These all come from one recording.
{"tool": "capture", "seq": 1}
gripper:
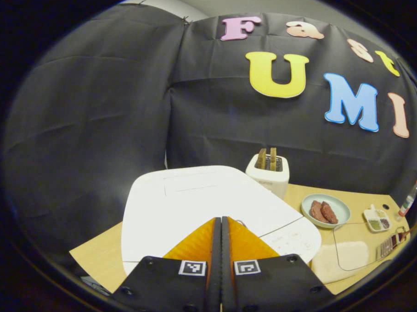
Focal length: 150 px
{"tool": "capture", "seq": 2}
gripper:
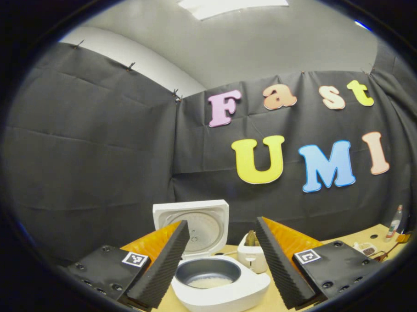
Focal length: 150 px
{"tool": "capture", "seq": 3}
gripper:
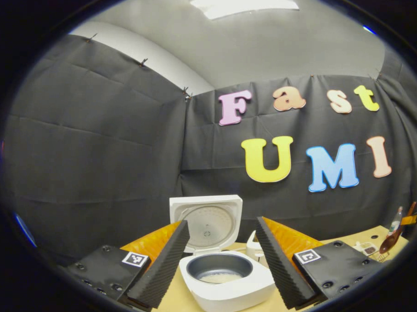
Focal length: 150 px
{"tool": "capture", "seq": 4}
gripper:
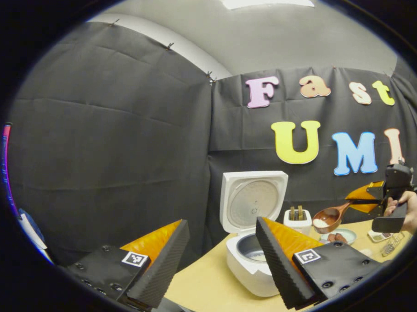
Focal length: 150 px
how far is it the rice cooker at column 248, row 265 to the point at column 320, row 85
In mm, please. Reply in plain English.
The vector from the rice cooker at column 248, row 265 to the point at column 320, row 85 has a length of 1365 millimetres.
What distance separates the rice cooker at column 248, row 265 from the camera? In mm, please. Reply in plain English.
The distance from the camera to the rice cooker at column 248, row 265 is 296 millimetres.
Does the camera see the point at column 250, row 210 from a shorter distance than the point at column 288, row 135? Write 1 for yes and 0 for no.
1
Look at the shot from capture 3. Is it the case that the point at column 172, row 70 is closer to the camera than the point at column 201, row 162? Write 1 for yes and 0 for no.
0
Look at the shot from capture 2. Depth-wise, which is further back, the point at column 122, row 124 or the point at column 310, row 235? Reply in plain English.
Between the point at column 122, row 124 and the point at column 310, row 235, the greater distance from the camera belongs to the point at column 122, row 124.
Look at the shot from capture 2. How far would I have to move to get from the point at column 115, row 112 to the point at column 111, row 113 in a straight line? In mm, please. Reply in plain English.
Between the point at column 115, row 112 and the point at column 111, row 113, the distance is 45 millimetres.
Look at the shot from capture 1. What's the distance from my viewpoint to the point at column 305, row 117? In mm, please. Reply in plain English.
The estimated depth of the point at column 305, row 117 from the camera is 590 millimetres.
